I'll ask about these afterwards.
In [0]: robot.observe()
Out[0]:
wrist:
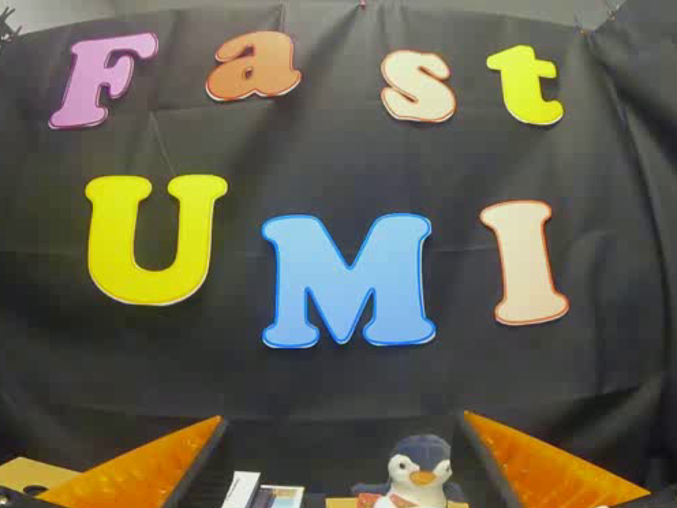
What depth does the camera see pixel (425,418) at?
I'd estimate 85.9 cm.

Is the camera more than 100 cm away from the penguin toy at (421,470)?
No

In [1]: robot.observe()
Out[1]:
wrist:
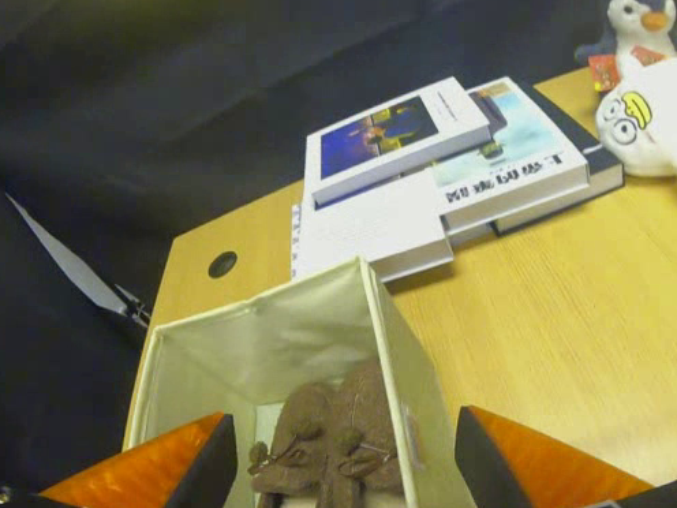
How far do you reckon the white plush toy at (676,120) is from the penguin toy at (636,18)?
Just about 16.9 cm.

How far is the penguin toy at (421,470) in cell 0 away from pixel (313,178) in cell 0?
Straight line: 70.1 cm.

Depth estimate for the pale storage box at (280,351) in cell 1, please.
Around 37.8 cm.

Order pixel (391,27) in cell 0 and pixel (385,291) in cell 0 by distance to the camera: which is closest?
Pixel (385,291) in cell 0 is closer.

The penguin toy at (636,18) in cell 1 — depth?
It's roughly 37.7 cm from the lens.

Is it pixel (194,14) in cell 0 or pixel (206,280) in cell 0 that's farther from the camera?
The farther one is pixel (194,14) in cell 0.

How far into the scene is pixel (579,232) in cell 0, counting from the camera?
Roughly 92.7 cm.

